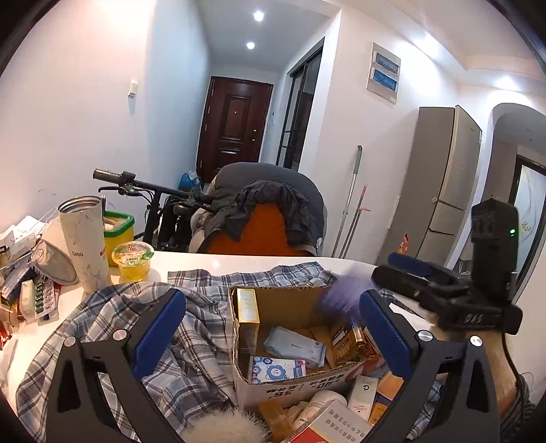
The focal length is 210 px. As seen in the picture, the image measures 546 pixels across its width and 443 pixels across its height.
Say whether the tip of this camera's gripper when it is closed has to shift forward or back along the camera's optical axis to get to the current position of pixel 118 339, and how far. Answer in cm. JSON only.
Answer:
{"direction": "back", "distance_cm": 7.2}

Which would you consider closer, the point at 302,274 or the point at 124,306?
the point at 124,306

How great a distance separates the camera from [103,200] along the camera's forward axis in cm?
37.8

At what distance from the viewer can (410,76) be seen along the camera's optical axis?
1207 mm

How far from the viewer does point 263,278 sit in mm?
444

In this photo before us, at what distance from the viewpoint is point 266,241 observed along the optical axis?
0.766 meters

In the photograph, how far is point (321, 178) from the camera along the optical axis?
59.95 inches

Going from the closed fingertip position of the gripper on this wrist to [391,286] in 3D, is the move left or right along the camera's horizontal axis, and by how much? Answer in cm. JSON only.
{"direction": "right", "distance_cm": 9.0}

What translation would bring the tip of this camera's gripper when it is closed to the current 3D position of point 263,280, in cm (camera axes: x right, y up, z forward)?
(-1.9, -7.2, 30.8)

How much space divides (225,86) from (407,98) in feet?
10.552

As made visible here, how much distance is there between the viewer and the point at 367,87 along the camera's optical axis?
125.4 cm

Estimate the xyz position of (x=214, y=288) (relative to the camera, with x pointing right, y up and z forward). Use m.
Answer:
(-0.110, -0.110, 0.374)

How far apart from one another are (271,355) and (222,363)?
6.9cm

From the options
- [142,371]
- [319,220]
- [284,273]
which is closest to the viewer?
[142,371]

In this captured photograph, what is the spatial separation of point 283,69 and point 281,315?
392.0 cm

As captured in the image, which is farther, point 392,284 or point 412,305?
point 412,305

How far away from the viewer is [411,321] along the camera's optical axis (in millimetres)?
315

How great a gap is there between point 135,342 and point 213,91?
4.249 meters

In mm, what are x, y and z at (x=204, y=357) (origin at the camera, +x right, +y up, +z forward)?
(-84, -157, 213)

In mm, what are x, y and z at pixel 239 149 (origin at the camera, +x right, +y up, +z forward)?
(-654, 1565, 3802)

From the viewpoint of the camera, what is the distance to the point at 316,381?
0.163 metres

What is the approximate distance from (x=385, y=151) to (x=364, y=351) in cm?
172.4

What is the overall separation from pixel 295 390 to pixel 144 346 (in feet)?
0.552

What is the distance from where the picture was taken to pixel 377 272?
0.483 feet

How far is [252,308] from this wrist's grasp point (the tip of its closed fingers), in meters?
0.109

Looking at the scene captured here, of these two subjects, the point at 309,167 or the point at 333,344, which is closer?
the point at 333,344

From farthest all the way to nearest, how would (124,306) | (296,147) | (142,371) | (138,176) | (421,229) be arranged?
(296,147), (421,229), (138,176), (124,306), (142,371)
